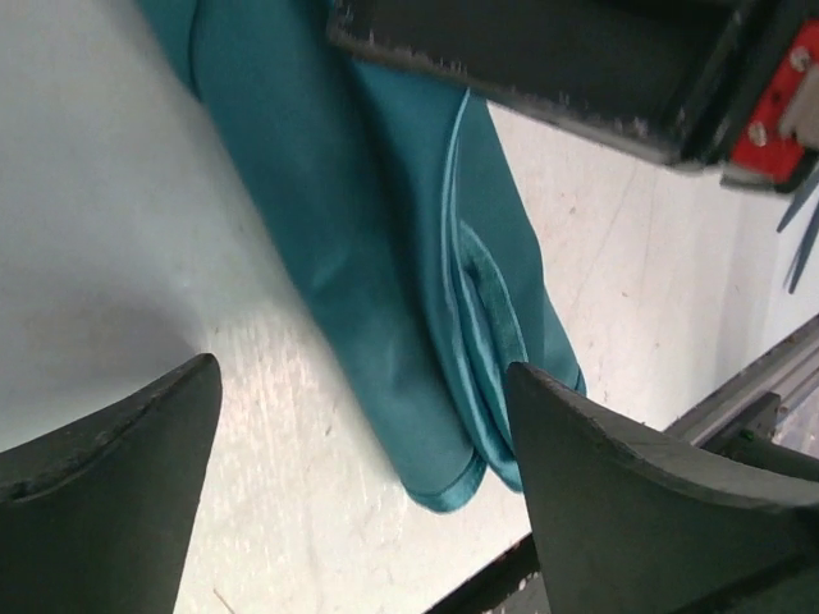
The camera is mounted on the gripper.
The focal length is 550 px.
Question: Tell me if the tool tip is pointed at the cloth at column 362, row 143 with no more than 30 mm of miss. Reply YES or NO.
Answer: NO

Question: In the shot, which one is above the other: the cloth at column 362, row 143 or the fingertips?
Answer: the cloth at column 362, row 143

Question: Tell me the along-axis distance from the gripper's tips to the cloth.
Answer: 44 mm

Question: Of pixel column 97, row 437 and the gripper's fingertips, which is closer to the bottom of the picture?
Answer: pixel column 97, row 437

